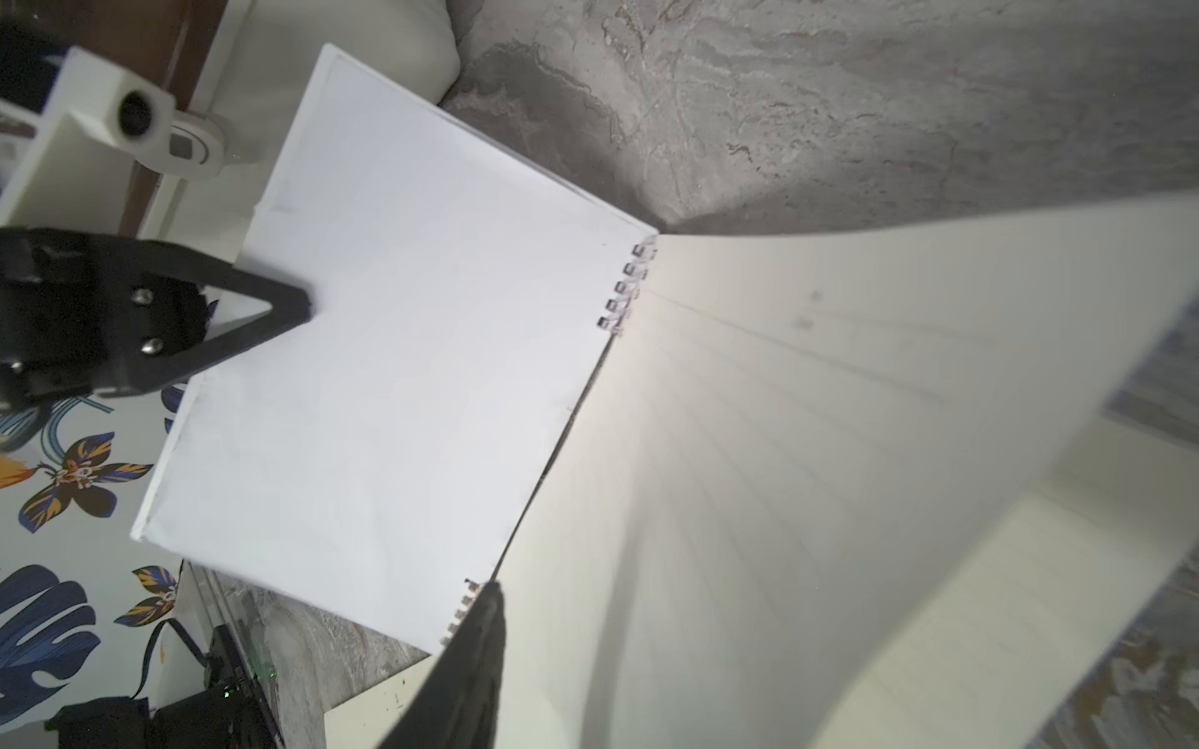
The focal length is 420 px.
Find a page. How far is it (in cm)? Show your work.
Position in the image: (356, 456)
Edge pixels: (297, 598), (488, 141)
Span in pixels = sqrt((488 - 297)^2 + (598 - 141)^2) = 495 px
Actual span: about 25.7 cm
Depth = focal length * actual span / span in pixels = 420 * 25.7 / 495 = 21.8 cm
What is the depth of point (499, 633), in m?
0.087
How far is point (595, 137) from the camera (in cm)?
23.8
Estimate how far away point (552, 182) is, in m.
0.210
